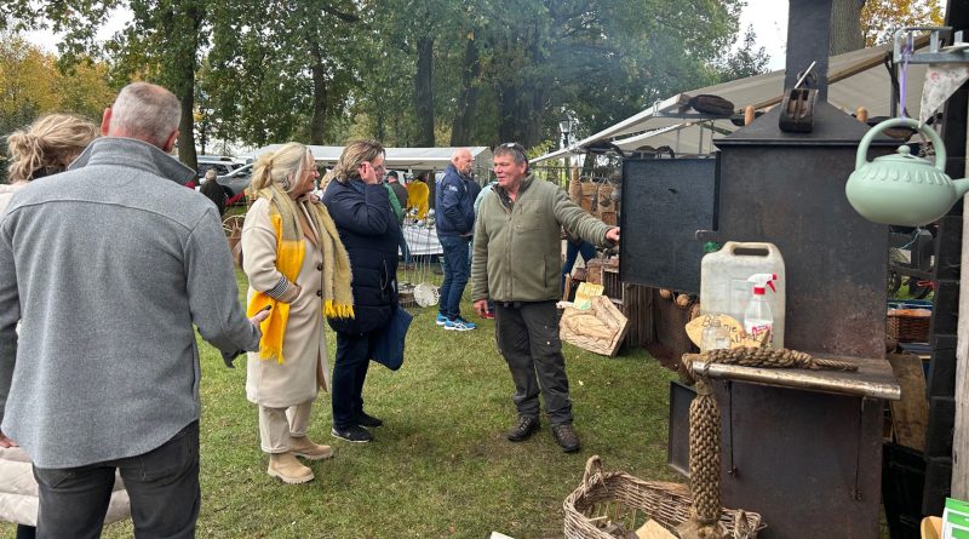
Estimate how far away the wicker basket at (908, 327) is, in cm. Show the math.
Edge pixels: (887, 325), (930, 325)
Real size across the view ≈ 29.5 cm
Apparent size = 930 - 887 = 43 px
Focal length ≈ 720 px
Distance from the camera = focal length × real size / apparent size = 720 × 29.5 / 43 = 494.0 cm
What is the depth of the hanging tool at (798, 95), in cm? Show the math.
Edge pixels: (812, 61), (800, 133)
Real size across the view ≈ 27.2 cm
Apparent size = √((812 - 800)² + (133 - 61)²) = 73 px
Distance from the camera = focal length × real size / apparent size = 720 × 27.2 / 73 = 268.3 cm
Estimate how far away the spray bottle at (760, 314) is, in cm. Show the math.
Edge pixels: (766, 273), (766, 346)
Real size across the view ≈ 27.2 cm
Apparent size = 346 - 273 = 73 px
Distance from the camera = focal length × real size / apparent size = 720 × 27.2 / 73 = 268.3 cm
